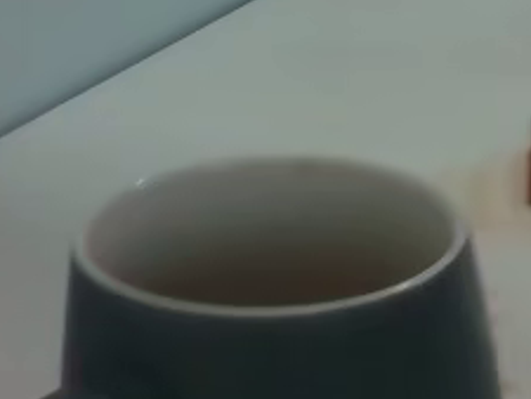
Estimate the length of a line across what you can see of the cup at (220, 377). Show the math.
Physical span ≈ 8.2 cm
Endpoints: (62, 377), (496, 377)
Apparent span = 496 − 62 = 434 px
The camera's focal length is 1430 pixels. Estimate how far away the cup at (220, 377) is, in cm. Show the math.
Depth = focal length × physical span / apparent span = 1430 × 8.2 / 434 = 27.0 cm
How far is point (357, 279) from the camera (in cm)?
30.1
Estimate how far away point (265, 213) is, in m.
0.311
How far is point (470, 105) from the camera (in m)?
0.604
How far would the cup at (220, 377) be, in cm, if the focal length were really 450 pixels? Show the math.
Depth = focal length × physical span / apparent span = 450 × 8.2 / 434 = 8.5 cm
